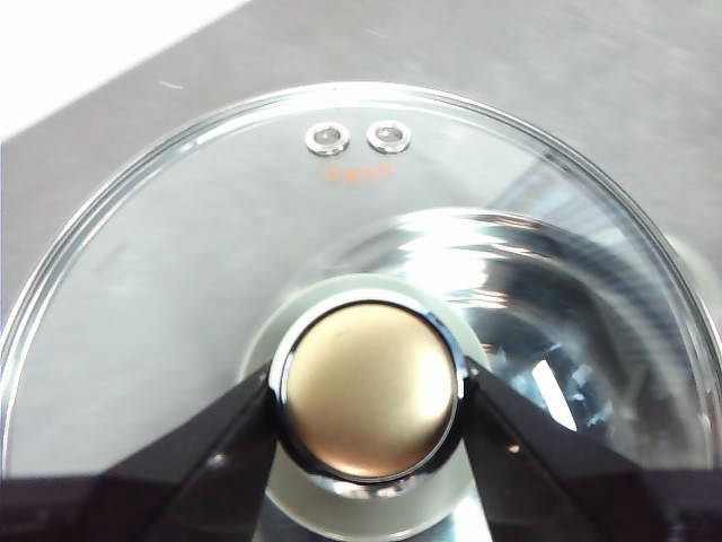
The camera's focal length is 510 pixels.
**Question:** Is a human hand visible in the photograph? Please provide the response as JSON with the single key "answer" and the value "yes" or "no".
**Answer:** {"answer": "no"}

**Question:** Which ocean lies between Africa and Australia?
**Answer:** The Indian Ocean

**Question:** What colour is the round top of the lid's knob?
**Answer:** Gold

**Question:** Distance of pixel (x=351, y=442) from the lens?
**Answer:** 0.104 m

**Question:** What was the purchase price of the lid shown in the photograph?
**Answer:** The purchase price of the lid cannot be determined from the photograph.

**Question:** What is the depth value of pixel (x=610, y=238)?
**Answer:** 0.183 m

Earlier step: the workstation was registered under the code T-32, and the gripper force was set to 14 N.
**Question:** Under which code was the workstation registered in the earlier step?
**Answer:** The workstation was registered under the code T-32.

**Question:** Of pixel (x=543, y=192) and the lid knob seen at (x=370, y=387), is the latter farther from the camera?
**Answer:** No

